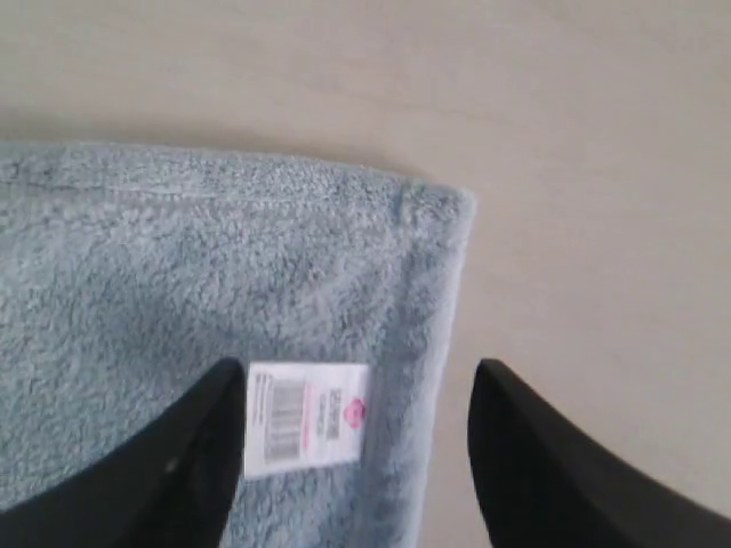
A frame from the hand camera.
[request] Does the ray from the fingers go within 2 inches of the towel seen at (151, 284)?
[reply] No.
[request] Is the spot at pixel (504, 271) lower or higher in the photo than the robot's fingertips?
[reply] Higher.
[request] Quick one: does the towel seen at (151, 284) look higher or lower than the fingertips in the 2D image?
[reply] Higher.
